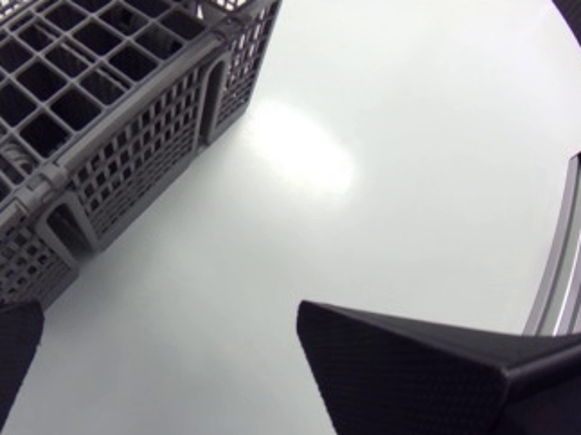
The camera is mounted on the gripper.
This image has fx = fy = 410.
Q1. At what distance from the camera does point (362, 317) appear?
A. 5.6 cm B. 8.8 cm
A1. B.

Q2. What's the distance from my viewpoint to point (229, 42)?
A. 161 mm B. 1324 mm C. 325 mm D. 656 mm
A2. A.

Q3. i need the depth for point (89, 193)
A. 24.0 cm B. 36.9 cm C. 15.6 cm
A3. C.

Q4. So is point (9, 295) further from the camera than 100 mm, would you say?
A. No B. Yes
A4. B.

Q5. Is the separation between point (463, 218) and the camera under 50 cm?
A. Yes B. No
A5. A.

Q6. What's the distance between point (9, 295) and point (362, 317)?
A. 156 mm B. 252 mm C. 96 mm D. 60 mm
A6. A.

